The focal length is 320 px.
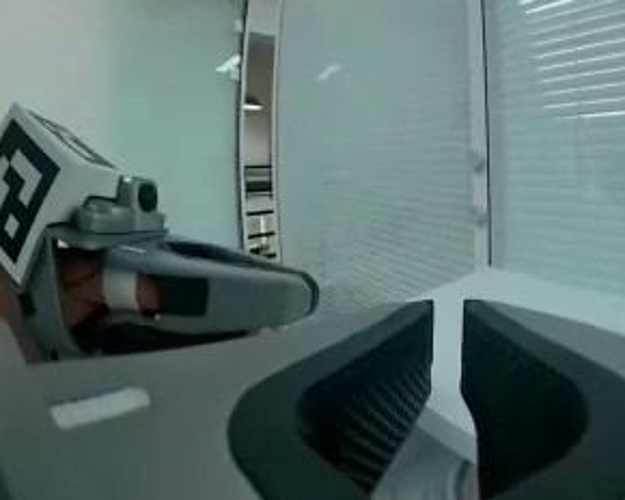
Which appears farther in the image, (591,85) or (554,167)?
(554,167)

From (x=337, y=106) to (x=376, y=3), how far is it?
360mm

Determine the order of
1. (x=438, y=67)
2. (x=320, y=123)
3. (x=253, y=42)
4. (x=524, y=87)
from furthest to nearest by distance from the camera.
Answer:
(x=253, y=42), (x=320, y=123), (x=438, y=67), (x=524, y=87)

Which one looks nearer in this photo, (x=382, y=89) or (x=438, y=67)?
(x=438, y=67)

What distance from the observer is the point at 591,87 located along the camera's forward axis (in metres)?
0.301

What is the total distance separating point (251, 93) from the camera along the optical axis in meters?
2.530

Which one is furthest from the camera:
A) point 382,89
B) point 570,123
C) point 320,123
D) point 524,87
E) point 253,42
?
point 253,42

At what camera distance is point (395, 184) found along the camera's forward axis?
2.575 ft

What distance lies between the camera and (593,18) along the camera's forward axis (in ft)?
0.857

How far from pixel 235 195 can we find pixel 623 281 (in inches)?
106.90

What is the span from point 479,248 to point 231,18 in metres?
2.753

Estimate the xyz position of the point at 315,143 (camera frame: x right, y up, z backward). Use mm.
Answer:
(-3, 388, -1211)

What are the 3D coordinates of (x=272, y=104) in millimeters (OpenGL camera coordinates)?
(-246, 734, -1677)

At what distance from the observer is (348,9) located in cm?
88.4

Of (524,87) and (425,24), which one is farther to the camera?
(425,24)

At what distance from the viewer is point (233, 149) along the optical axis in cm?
268.2

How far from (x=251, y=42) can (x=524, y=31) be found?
2.549 meters

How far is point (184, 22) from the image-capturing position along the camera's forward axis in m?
2.275

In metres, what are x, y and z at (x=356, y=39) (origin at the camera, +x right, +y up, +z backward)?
(0.090, 0.617, -0.854)

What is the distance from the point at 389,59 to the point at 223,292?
0.775 meters

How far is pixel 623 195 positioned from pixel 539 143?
0.526ft

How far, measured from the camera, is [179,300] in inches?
6.74

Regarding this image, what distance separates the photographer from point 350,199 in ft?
3.352
